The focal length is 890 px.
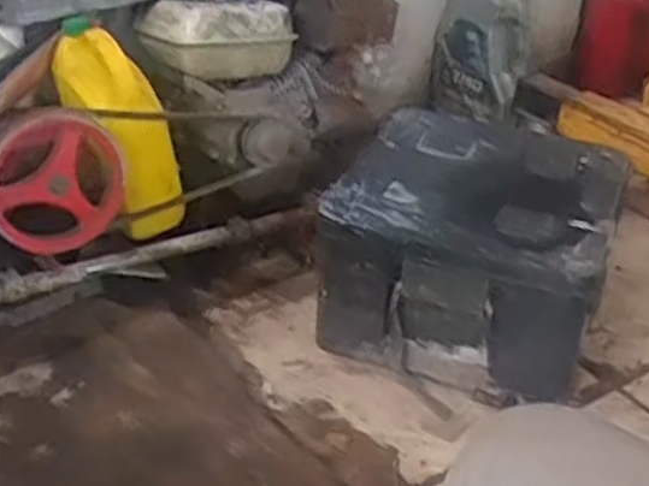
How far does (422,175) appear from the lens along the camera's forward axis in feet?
4.144

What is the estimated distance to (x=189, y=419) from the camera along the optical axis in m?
1.142

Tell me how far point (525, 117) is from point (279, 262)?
59.7 centimetres

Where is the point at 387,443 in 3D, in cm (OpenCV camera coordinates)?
(8.0, 25.7, 114.2)

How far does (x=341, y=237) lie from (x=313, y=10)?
373 millimetres

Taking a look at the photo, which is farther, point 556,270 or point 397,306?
point 397,306

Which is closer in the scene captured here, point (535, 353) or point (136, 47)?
point (535, 353)

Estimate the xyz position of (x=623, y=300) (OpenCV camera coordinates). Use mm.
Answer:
(481, 92, 1429)

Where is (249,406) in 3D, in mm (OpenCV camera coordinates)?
(-98, 214, 1170)

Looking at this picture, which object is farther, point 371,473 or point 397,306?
point 397,306

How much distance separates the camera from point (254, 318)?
1338mm

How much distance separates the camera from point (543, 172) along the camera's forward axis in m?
1.278

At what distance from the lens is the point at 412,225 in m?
1.147

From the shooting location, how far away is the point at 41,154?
113.0 centimetres

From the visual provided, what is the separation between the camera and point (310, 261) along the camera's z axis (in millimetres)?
1441

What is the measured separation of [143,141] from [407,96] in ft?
2.515

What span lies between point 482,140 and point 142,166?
1.654ft

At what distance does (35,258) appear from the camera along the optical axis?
1.192m

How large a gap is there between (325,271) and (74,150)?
1.197ft

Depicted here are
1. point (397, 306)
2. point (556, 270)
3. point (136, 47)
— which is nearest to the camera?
point (556, 270)

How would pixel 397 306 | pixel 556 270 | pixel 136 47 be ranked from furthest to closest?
pixel 136 47, pixel 397 306, pixel 556 270

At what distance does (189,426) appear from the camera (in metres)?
1.131

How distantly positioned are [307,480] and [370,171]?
1.478 feet
